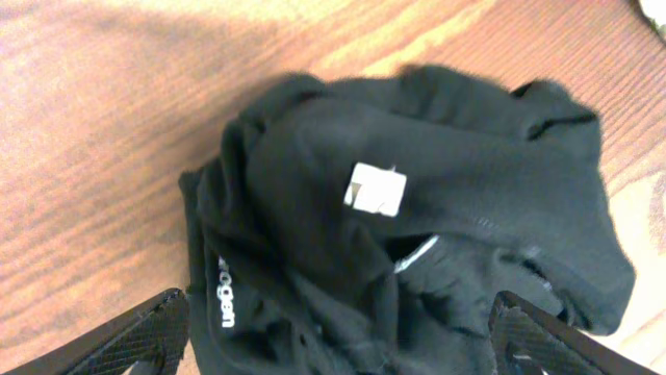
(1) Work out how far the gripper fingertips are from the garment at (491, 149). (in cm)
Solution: 14 cm
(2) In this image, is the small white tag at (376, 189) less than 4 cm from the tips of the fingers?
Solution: no
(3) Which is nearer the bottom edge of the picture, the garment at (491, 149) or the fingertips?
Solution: the fingertips
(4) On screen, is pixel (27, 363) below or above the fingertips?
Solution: below
